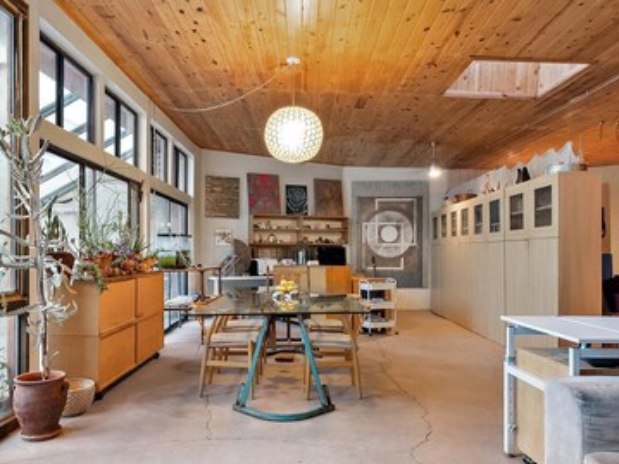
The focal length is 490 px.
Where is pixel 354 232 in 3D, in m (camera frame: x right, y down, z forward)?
(0.82, 0.02, 9.58)

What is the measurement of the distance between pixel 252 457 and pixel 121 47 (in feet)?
12.0

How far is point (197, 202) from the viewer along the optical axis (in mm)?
8517

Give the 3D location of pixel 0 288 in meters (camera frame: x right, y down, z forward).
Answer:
(-2.04, 0.38, 3.06)

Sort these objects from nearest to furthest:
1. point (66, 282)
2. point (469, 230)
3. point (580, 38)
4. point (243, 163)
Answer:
point (66, 282), point (580, 38), point (469, 230), point (243, 163)

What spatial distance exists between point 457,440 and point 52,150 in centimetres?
359

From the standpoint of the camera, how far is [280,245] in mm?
9059

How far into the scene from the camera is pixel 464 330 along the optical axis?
7.39m

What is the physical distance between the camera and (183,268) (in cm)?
601

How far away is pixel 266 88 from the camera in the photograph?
5.31m

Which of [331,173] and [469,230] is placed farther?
[331,173]

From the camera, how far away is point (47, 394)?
2756 millimetres

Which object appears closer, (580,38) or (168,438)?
(168,438)

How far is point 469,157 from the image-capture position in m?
8.99

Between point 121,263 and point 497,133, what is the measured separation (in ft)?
18.3

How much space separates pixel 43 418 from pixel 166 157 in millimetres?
4804

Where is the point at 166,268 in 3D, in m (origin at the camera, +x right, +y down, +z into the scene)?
(-1.68, 0.43, 5.55)

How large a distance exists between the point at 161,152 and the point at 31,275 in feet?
12.2

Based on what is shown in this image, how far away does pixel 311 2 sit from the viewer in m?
3.53

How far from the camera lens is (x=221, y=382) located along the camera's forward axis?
4245 mm

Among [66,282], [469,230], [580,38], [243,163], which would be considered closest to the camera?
[66,282]

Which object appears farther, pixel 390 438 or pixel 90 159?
pixel 90 159

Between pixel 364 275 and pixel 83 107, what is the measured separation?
6052 millimetres
